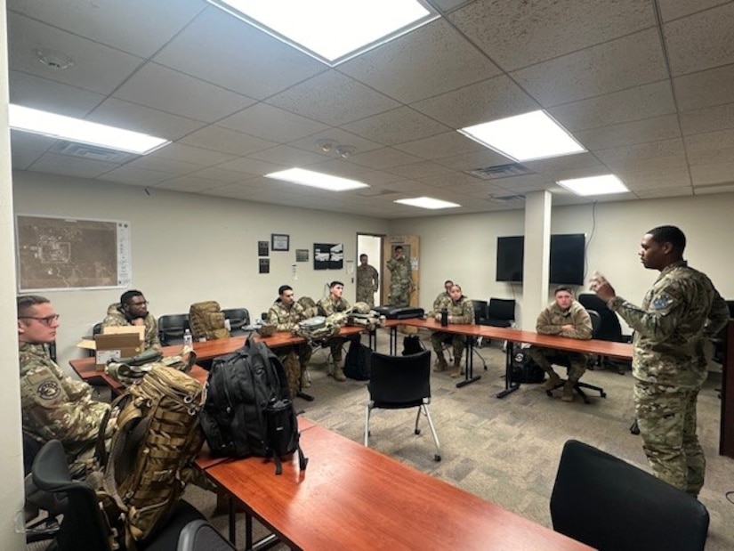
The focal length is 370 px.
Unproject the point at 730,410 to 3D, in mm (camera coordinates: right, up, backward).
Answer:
(2841, -1056, -2891)

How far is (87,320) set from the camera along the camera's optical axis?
178 inches

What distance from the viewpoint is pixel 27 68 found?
1.87 m

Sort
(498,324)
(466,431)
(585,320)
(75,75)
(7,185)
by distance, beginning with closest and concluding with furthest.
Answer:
1. (7,185)
2. (75,75)
3. (466,431)
4. (585,320)
5. (498,324)

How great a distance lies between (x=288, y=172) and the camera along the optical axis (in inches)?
163

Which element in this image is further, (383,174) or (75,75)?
(383,174)

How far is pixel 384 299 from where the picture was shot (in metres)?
8.63

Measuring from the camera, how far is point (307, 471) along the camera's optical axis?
1460 mm

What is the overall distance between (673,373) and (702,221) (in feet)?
14.4

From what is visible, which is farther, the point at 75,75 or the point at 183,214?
the point at 183,214

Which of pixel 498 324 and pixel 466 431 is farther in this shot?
pixel 498 324

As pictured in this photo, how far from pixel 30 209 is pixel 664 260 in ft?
19.0

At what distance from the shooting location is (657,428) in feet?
6.86

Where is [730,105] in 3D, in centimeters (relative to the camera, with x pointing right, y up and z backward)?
(218, 102, -222)

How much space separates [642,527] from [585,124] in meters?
2.45

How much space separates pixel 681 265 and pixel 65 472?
2.99 metres

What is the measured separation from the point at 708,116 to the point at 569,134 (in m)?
0.79

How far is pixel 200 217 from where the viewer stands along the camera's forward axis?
5.48 metres

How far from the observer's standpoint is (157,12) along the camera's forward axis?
1.45 metres

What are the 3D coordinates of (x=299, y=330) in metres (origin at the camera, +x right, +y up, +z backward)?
(-0.74, -0.61, -4.07)

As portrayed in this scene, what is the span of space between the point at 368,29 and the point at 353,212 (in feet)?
19.3

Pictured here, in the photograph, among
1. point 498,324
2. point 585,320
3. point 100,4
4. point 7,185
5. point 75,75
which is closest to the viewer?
point 7,185

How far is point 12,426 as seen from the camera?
111cm
